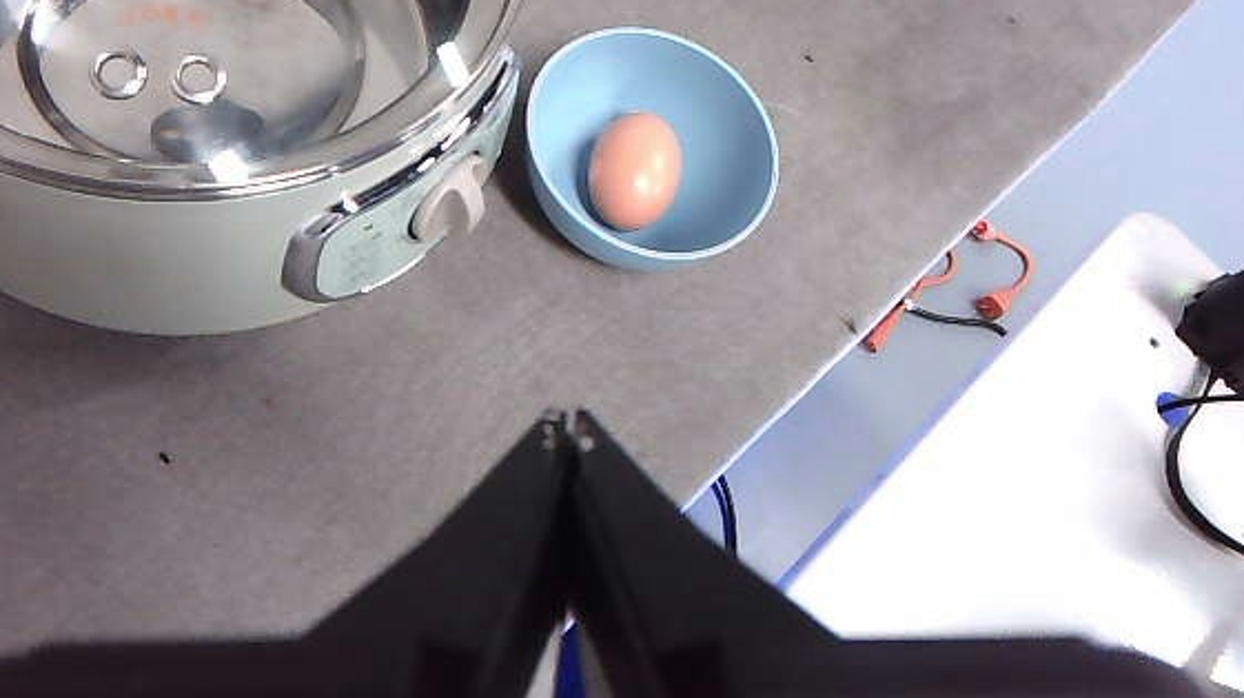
depth reading for the brown egg:
45.7 cm
width of the brown egg in scene:
4.3 cm
